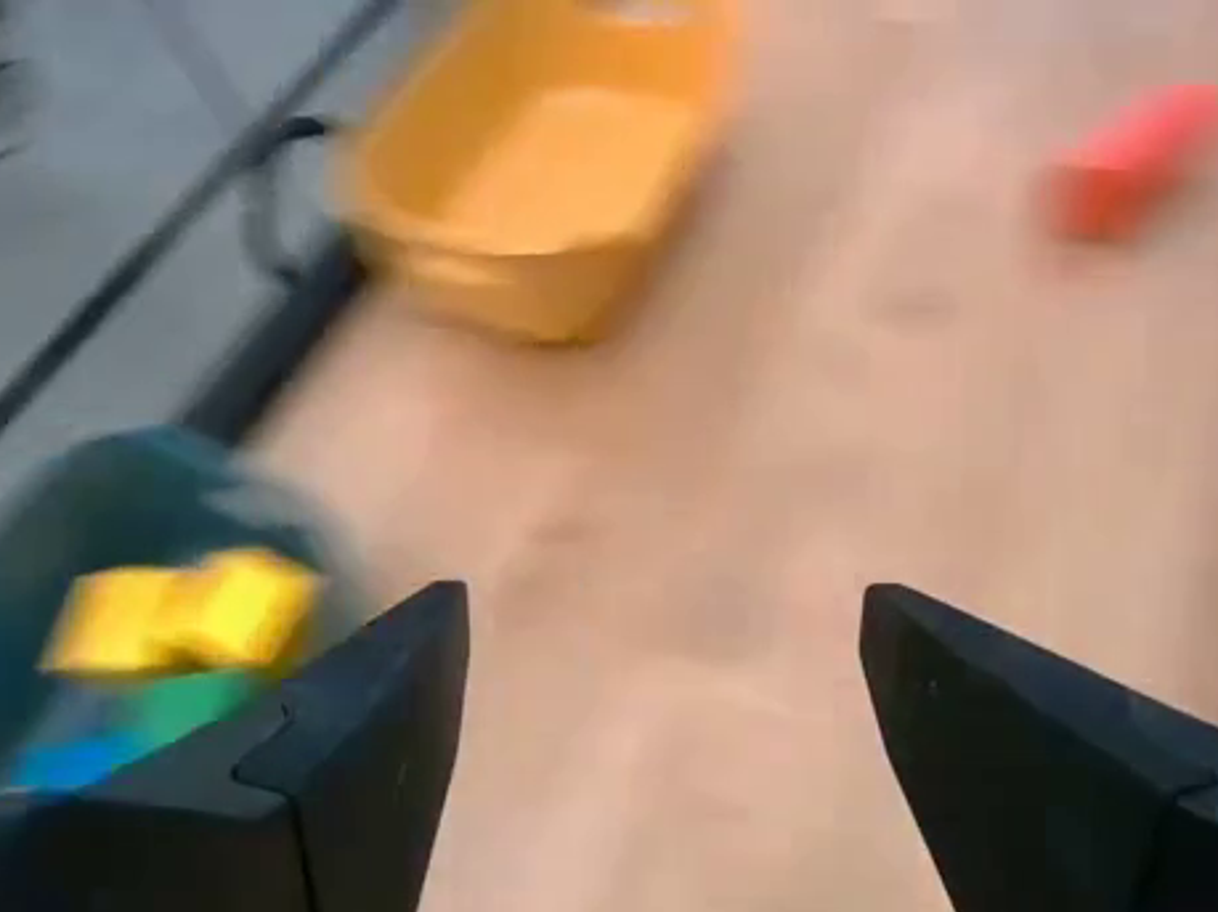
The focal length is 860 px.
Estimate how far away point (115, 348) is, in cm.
142.4
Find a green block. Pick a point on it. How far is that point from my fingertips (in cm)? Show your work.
Where the fingertips would meet: at (664, 636), depth ≈ 11.0 cm
Green block: at (181, 703), depth ≈ 22.6 cm
Forward = object depth - fingertip depth = 22.6 - 11.0 = 11.6 cm
Right of the fingertips ≈ -11.6 cm
Down from the fingertips ≈ 3.8 cm
Distance = √(forward² + right² + down²) = √(11.6² + (-11.6)² + 3.8²) = 16.8 cm
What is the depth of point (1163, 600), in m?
0.246
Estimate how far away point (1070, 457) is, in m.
0.271
